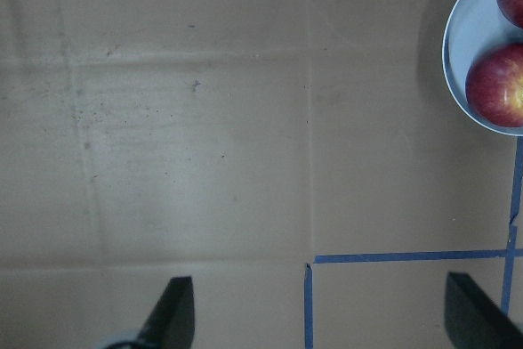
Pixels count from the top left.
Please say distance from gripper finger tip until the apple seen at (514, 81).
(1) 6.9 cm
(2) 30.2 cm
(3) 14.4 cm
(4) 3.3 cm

2

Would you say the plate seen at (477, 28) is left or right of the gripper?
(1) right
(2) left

1

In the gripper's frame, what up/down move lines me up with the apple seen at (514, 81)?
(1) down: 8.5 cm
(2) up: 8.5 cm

2

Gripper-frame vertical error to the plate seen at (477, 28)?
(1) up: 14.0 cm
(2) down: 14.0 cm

1

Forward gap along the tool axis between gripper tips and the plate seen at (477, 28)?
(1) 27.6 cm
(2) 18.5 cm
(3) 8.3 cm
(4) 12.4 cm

1

